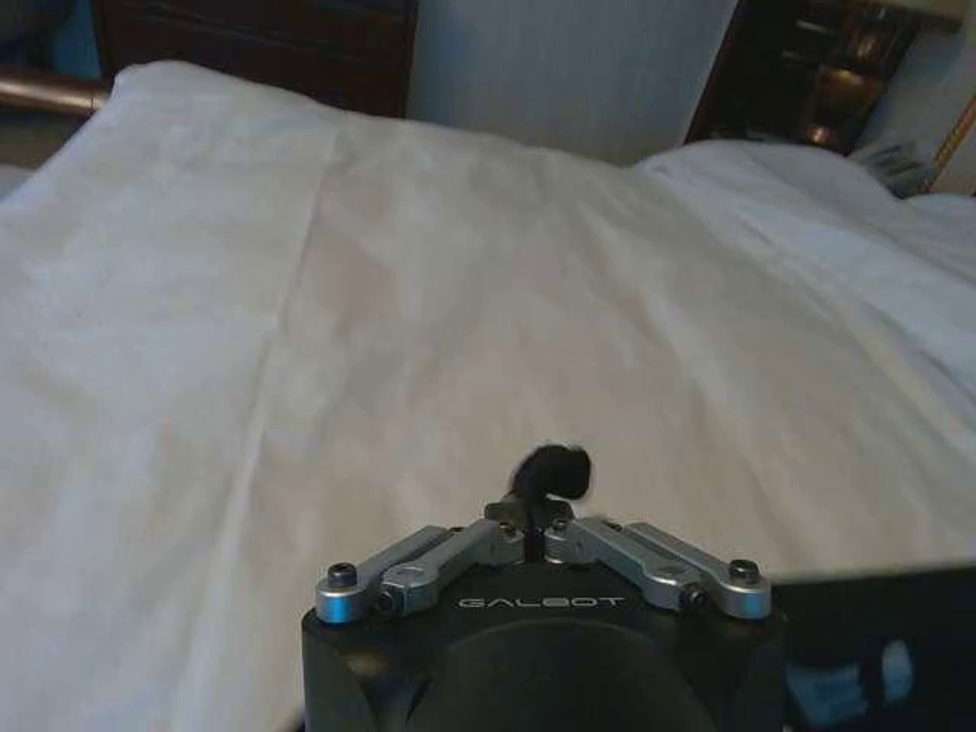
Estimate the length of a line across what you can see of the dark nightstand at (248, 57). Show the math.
Physical span ~ 115.3 cm
Endpoints: (101, 57), (410, 57)
Span in the image = 410 - 101 = 309 px
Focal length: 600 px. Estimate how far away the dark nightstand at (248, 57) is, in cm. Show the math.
Depth = focal length * physical span / span in the image = 600 * 115.3 / 309 = 223.9 cm
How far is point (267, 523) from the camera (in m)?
0.334
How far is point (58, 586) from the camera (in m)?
0.283
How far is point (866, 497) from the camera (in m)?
0.474
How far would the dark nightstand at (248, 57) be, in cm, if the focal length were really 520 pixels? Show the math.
Depth = focal length * physical span / span in the image = 520 * 115.3 / 309 = 194.0 cm
